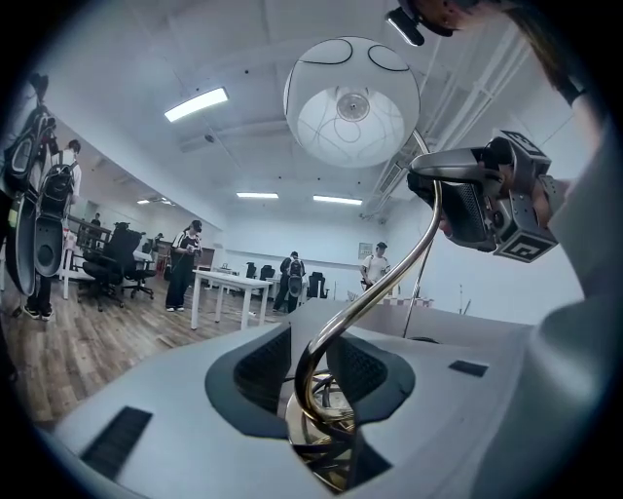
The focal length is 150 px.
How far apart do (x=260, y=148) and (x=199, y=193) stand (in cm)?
221.5

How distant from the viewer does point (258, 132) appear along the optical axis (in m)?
2.323

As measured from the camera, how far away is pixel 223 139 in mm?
2390

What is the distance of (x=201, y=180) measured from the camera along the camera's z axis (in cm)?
333.1

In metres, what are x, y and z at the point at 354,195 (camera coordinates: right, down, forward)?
(1.249, -1.562, 3.979)

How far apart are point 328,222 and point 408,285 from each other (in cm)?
294.1

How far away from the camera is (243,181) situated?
3810 mm

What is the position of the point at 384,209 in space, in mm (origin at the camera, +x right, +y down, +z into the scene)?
(2273, -1258, 4167)

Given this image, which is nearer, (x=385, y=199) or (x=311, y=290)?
(x=385, y=199)

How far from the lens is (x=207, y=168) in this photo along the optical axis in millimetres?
3200

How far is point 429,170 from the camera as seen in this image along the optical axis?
119mm

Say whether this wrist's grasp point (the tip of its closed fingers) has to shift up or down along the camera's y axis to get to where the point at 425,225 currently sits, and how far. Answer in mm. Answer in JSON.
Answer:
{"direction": "up", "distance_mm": 552}

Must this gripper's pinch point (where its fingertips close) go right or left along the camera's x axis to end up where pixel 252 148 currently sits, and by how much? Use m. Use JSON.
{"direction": "left", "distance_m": 1.283}

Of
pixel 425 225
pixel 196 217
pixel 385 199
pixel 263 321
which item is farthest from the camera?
pixel 196 217

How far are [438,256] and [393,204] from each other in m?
2.240

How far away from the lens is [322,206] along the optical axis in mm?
4593

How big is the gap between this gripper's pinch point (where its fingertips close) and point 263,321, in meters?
2.062

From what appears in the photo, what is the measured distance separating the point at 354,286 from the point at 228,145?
193.87 inches

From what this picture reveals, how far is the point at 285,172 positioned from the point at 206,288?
410.1 cm

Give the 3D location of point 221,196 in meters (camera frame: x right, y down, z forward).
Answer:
(-2.965, -1.768, 4.262)

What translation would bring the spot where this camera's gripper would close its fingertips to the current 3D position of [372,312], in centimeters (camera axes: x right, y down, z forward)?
(33.4, 29.7, 64.2)

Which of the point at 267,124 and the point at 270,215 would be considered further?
the point at 270,215

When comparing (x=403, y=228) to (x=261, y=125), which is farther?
(x=403, y=228)

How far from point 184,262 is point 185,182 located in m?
2.454

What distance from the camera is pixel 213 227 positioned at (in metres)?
4.622

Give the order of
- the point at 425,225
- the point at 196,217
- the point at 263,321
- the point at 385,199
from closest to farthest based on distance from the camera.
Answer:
the point at 263,321, the point at 425,225, the point at 385,199, the point at 196,217

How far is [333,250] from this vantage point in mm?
4584
